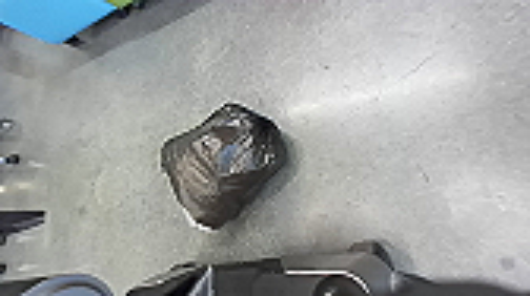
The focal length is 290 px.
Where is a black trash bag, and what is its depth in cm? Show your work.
Pixel: (222, 159)
Edge pixels: (177, 193), (280, 131)
Size in the image = √((280 - 177)² + (193 - 131)²) = 120 px
True size ≈ 33.3 cm
Distance from the camera = focal length × true size / size in the image = 290 × 33.3 / 120 = 80.5 cm
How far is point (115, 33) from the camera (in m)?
1.522
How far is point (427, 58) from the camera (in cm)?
73.7
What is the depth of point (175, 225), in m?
1.061
